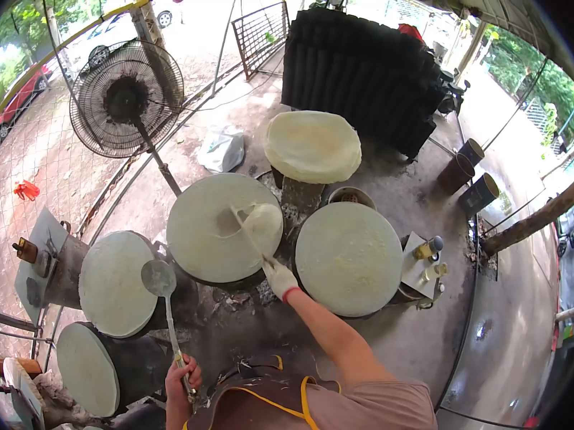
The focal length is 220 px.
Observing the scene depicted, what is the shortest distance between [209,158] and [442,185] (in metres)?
2.49

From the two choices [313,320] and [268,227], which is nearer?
[313,320]

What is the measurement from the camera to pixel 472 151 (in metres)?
1.91

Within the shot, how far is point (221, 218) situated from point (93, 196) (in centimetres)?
204.8

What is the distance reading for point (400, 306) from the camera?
1.41 m

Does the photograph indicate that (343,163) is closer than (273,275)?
No

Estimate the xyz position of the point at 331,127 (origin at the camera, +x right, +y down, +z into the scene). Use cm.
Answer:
(18.0, -34.3, 80.7)

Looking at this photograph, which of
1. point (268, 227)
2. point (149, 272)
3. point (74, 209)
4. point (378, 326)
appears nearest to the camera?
point (149, 272)

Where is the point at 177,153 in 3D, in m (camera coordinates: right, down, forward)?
(-1.024, -0.590, 1.829)

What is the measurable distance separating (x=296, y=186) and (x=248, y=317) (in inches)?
34.52

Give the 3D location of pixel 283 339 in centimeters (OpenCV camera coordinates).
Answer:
(-1.4, 83.0, 129.9)

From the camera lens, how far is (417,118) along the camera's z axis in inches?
64.69

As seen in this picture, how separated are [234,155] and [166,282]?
4.775 feet

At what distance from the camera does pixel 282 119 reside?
832mm

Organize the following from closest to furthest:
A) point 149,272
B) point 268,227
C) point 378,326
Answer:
point 149,272 → point 268,227 → point 378,326

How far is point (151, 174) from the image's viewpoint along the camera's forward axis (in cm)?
172.0

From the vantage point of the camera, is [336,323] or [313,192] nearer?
[336,323]

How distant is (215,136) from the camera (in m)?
1.69

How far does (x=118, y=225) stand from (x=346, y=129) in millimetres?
1796

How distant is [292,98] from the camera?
194.7 centimetres

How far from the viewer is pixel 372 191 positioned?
1801mm

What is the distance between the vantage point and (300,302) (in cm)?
48.1

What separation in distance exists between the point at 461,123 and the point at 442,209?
2151mm
